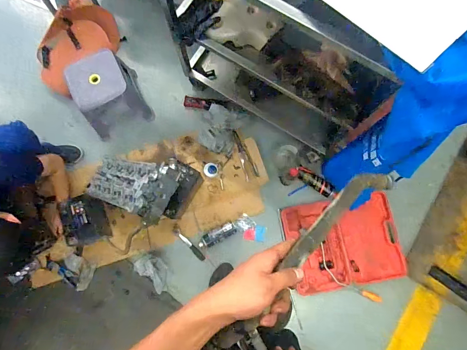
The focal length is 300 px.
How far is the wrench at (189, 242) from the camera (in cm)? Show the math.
Edges: (175, 227), (205, 260)
Actual size parallel to the image plane ≈ 20.8 cm
Apparent size = sqrt((205 - 175)^2 + (260 - 227)^2) = 45 px
Distance from the camera = focal length * actual size / apparent size = 300 * 20.8 / 45 = 138.7 cm
